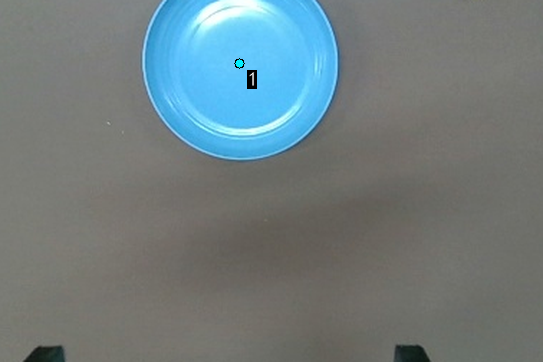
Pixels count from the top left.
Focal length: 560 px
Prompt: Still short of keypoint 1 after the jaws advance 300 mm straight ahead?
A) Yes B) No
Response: A) Yes

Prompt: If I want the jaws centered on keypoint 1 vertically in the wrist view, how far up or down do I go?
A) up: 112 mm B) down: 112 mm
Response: A) up: 112 mm

